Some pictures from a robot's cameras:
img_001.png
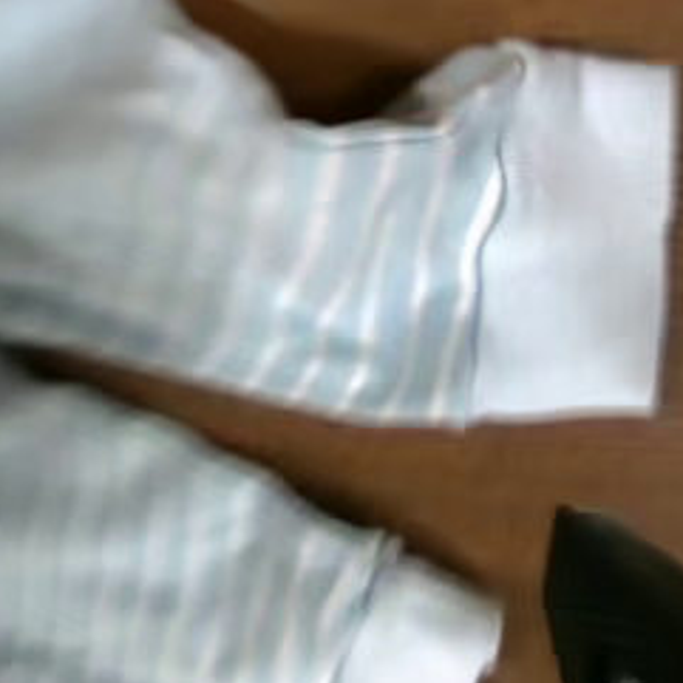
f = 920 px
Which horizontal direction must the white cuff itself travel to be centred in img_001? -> Left
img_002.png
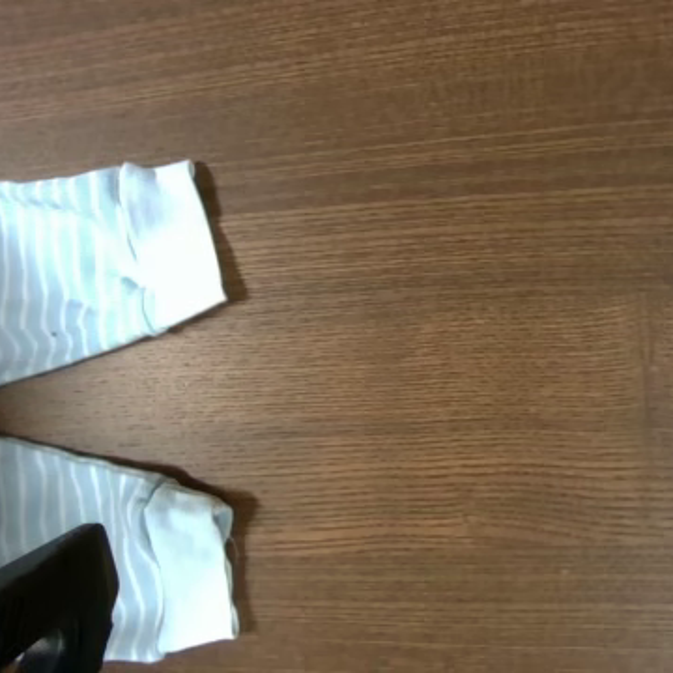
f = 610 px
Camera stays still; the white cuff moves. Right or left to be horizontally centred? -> Right
